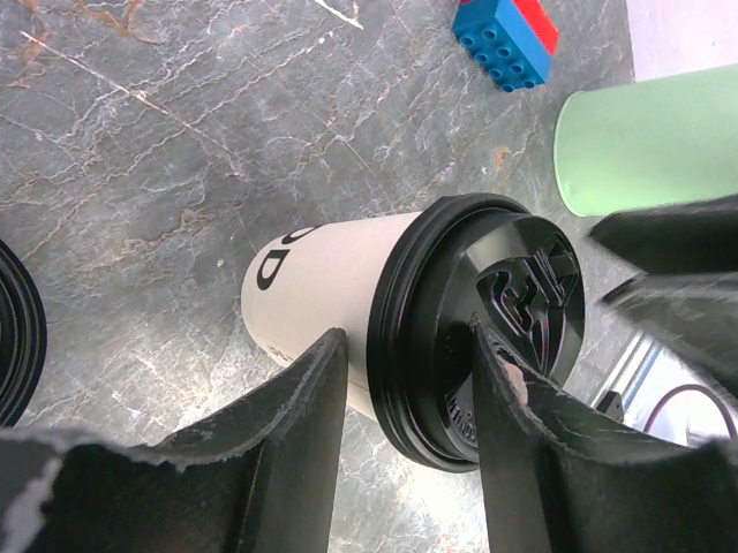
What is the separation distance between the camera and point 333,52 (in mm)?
243

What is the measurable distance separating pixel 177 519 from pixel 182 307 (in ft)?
0.55

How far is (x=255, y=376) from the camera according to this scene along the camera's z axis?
0.23m

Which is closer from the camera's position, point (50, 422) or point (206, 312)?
point (50, 422)

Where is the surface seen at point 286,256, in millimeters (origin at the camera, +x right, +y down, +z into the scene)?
(-32, -8, 200)

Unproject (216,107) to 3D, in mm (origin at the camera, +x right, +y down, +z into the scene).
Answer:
(-61, -69, 208)

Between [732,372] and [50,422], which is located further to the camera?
[50,422]

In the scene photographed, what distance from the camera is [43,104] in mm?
172

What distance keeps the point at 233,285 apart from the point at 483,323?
0.12m

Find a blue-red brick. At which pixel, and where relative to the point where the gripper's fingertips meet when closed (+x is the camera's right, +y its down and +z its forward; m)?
(505, 35), offset (0.068, -0.160, 0.134)

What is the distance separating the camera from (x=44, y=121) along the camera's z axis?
172 millimetres

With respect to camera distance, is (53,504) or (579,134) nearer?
(53,504)

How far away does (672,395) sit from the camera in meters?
0.63

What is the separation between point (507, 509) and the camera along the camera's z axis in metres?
0.09

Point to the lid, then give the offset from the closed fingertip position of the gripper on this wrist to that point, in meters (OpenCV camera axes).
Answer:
[517, 311], offset (0.035, -0.008, 0.005)

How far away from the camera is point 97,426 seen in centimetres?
19.0

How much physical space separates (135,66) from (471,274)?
145 millimetres

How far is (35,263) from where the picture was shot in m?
0.17

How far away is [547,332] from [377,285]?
67mm
